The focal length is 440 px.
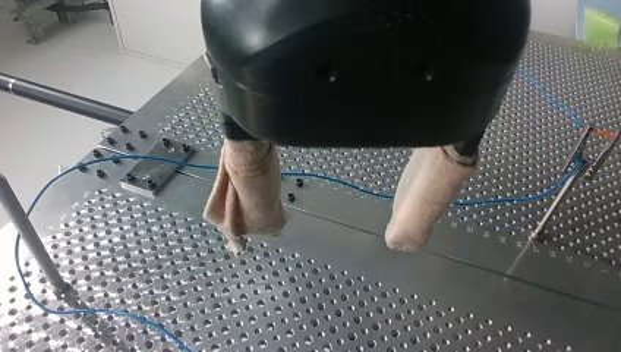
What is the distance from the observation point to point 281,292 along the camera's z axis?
0.477 m

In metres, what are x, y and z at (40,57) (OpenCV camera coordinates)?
(-1.248, -0.598, 2.020)

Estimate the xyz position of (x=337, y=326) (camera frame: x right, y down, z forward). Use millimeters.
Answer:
(22, 139, 454)

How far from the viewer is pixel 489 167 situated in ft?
2.138

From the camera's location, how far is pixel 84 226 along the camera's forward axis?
0.521m

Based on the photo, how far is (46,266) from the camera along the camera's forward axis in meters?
0.430

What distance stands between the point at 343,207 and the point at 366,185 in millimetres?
56

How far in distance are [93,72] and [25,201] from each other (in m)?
0.737

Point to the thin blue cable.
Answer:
(353, 185)

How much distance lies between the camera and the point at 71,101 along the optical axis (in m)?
0.744

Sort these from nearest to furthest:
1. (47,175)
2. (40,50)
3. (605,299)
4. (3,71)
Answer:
(605,299) < (47,175) < (3,71) < (40,50)

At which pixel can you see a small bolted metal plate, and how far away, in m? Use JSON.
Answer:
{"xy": [150, 167], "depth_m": 0.593}

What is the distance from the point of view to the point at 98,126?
1.773m

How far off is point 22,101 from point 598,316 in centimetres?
211.8

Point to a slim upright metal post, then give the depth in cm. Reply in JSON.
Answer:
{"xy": [28, 235], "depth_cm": 39.8}

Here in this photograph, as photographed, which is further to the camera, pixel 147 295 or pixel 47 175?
pixel 47 175

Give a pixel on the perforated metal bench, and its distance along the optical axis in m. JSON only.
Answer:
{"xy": [293, 308], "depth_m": 0.464}

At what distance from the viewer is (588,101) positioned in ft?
2.657

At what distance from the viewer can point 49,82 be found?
6.172 ft

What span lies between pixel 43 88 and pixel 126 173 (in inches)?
12.20

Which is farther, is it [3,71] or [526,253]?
[3,71]
